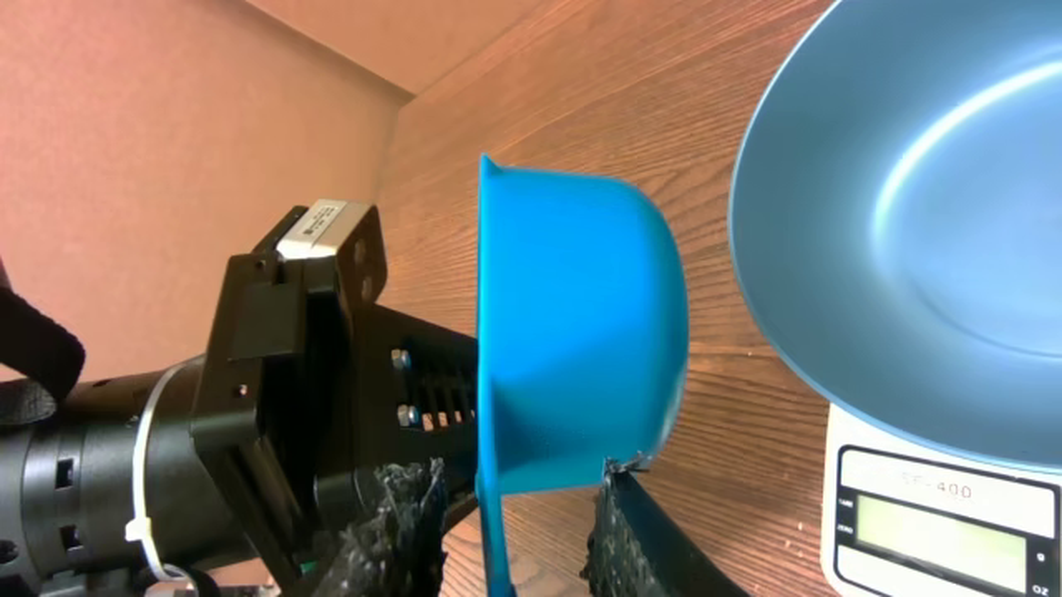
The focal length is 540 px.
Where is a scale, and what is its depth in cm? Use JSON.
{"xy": [938, 519], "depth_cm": 19.7}
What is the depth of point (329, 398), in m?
0.139
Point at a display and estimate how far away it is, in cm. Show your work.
Pixel: (974, 549)
Opposite edges: (935, 564), (948, 518)
Size in the image = sqrt((948 - 935)^2 + (564 - 518)^2) = 48 px
Physical size: about 1.8 cm
Distance from the camera = focal length * physical size / size in the image = 540 * 1.8 / 48 = 20.2 cm
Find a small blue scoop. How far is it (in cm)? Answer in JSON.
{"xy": [584, 315], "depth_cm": 10.8}
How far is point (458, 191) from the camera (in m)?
0.626
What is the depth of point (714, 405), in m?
0.301
